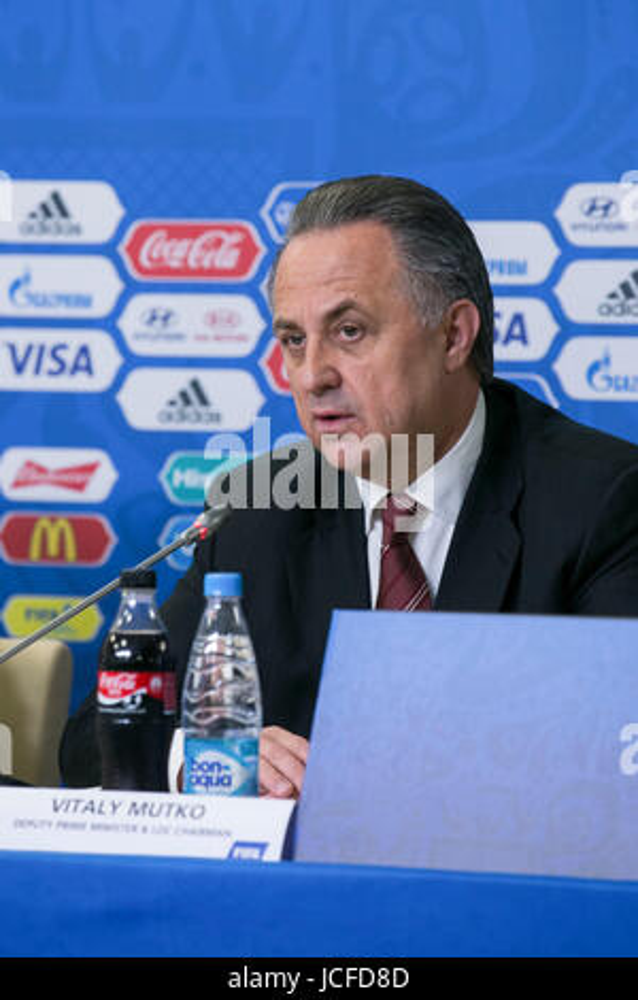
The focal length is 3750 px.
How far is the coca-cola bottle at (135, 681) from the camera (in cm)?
359.2
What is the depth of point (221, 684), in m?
3.664
